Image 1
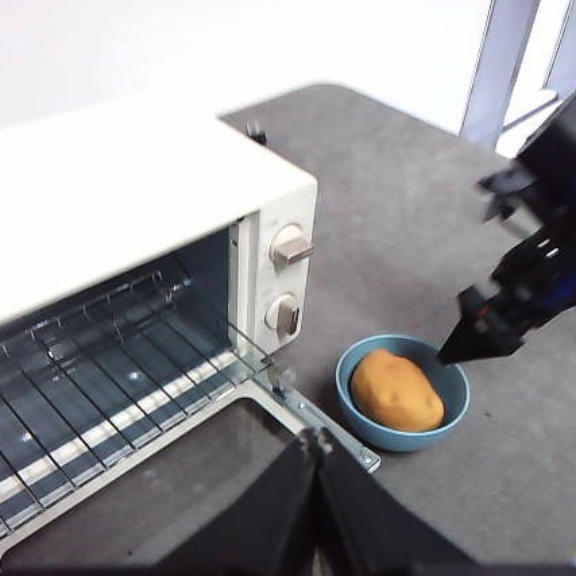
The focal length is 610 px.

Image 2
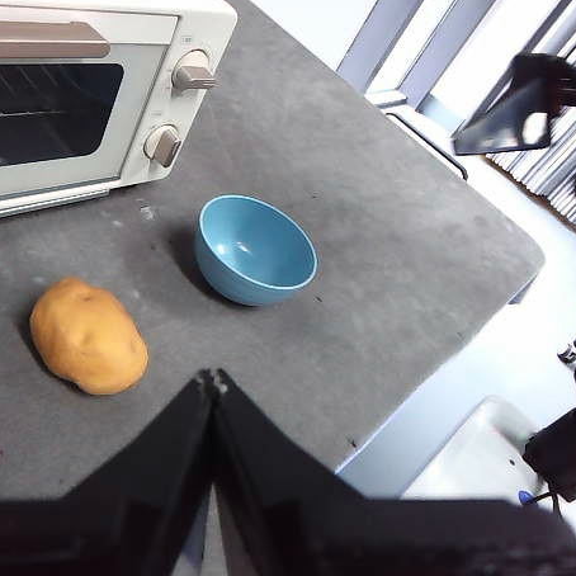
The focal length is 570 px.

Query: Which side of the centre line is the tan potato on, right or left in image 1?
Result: right
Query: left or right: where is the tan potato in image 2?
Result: left
